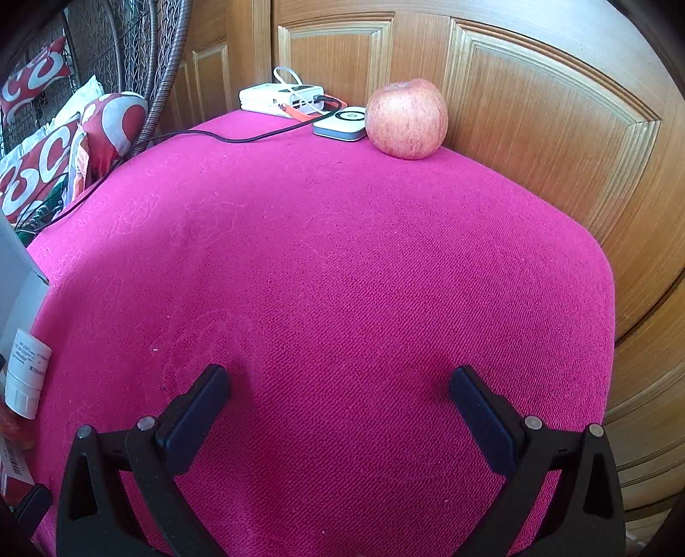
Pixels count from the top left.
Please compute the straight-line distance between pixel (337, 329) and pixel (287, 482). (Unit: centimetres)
7.7 centimetres
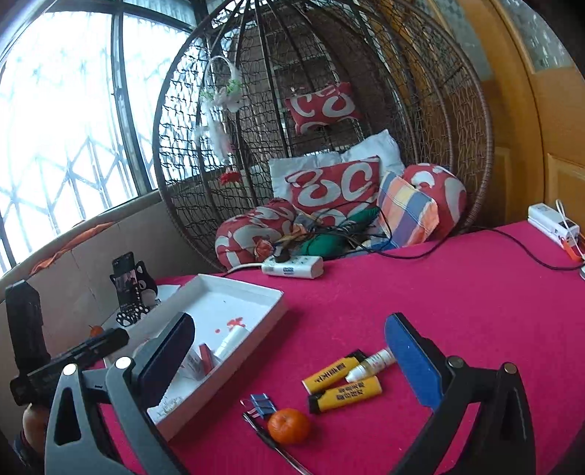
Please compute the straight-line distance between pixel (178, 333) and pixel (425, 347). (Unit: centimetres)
10.5 centimetres
